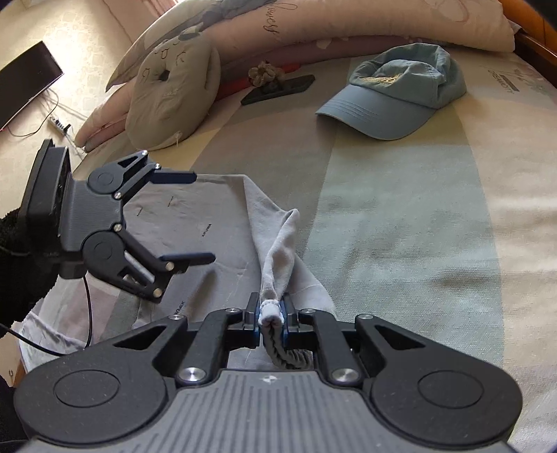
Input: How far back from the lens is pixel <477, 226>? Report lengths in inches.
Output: 6.7 in
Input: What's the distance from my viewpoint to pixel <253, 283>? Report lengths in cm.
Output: 23.2 cm
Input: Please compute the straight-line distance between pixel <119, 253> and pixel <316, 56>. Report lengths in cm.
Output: 60.3 cm
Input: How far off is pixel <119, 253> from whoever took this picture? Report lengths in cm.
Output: 19.7 cm
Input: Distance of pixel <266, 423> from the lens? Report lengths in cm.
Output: 4.2 cm
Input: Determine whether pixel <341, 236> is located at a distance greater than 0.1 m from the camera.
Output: yes
